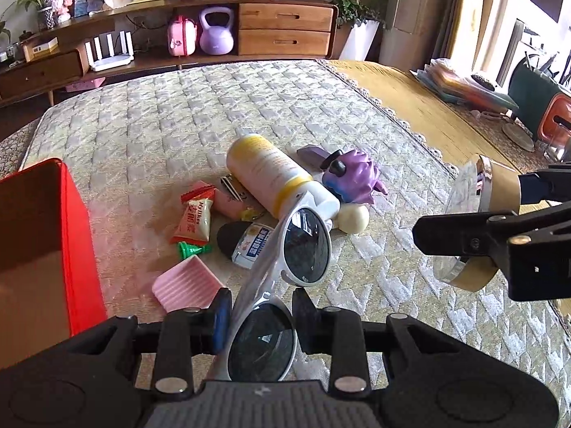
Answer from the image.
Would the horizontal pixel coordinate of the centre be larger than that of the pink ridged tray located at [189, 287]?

yes

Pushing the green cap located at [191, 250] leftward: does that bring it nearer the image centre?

no

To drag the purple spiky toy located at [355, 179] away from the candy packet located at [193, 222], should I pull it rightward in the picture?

yes

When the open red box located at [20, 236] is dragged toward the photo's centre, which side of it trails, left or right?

left

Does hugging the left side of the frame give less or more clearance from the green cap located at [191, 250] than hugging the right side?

less

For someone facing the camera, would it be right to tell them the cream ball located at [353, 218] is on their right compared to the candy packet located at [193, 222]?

no

